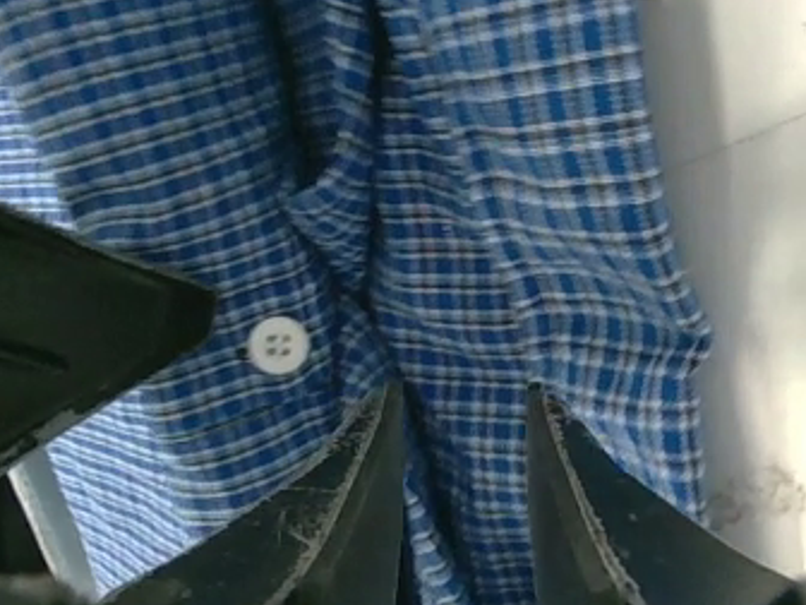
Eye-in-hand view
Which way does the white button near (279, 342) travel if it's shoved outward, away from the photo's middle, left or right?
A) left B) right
A) left
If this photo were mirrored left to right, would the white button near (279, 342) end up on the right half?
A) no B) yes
B) yes
